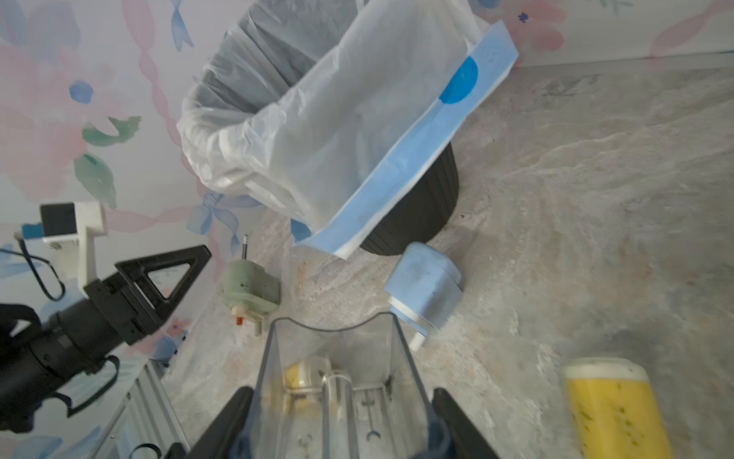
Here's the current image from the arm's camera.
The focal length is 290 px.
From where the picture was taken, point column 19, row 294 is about 0.416 meters away.
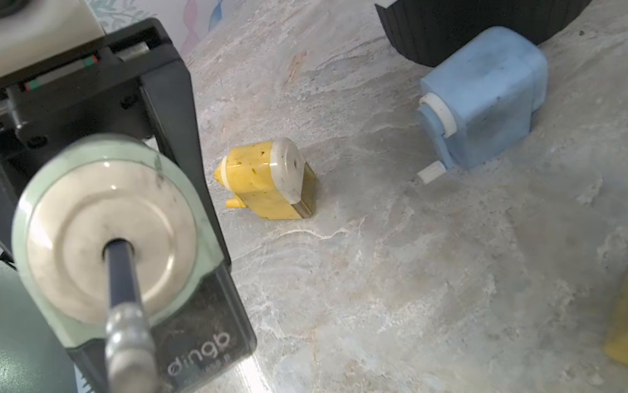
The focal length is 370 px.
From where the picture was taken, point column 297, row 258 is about 0.376 meters away.
